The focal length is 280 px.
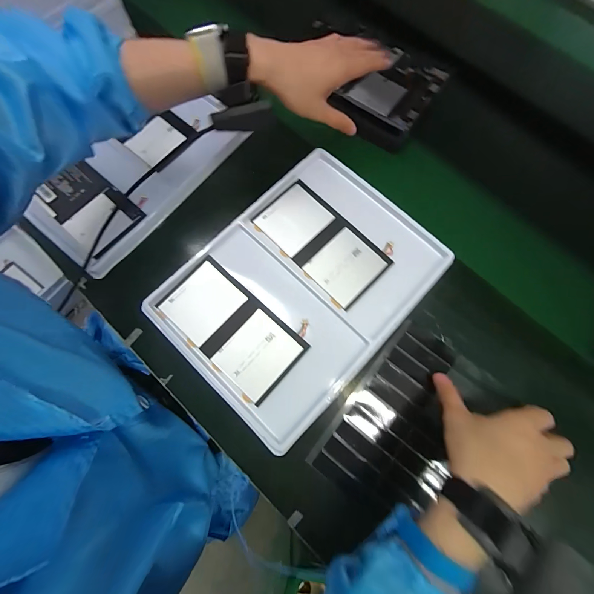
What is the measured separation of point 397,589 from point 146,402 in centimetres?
30.6

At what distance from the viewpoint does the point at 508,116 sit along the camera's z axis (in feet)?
1.599

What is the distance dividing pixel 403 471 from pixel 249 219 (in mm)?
362

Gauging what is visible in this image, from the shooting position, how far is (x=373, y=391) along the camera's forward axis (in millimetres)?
351

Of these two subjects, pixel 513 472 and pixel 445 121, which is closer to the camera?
pixel 513 472

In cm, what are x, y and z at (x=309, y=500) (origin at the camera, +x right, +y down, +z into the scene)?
(1.4, 23.3, 32.3)

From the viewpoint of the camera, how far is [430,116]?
1.497 feet

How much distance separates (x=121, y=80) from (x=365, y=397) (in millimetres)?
424

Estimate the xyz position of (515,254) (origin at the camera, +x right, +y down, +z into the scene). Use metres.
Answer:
(0.310, -0.061, 0.401)

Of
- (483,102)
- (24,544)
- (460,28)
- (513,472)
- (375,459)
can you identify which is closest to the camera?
(24,544)

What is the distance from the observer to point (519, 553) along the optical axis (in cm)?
21.3

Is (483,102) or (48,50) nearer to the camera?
(48,50)

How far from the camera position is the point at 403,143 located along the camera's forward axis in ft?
1.429

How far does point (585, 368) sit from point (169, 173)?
616 millimetres

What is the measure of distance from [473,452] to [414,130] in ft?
1.449

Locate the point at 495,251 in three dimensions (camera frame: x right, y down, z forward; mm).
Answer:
(281, -64, 401)

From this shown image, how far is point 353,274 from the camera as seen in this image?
358mm

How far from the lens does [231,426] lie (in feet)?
1.132

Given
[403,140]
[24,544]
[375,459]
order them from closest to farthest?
[24,544] < [375,459] < [403,140]

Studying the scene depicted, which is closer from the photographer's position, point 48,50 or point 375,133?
point 48,50

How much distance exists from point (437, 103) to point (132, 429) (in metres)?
0.630

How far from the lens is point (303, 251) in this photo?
0.365 metres

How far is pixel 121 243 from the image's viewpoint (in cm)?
39.1
